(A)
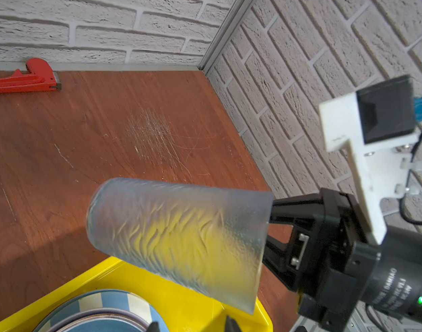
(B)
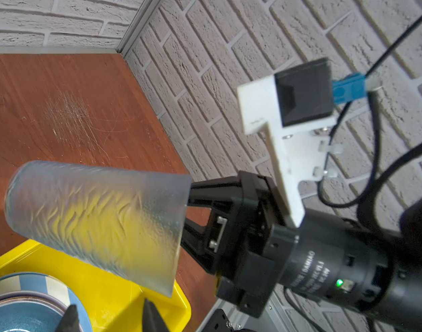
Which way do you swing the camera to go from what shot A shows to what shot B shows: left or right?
Right.

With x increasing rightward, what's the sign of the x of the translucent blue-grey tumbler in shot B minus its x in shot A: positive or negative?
Negative.

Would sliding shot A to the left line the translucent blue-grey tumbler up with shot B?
Yes.

